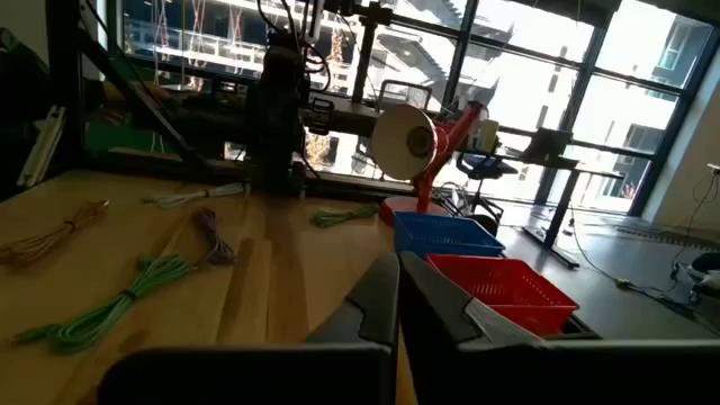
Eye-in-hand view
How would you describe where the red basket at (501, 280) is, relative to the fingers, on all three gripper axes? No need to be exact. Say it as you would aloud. Right seventeen centimetres, then down twenty-two centimetres, then forward thirty-three centimetres
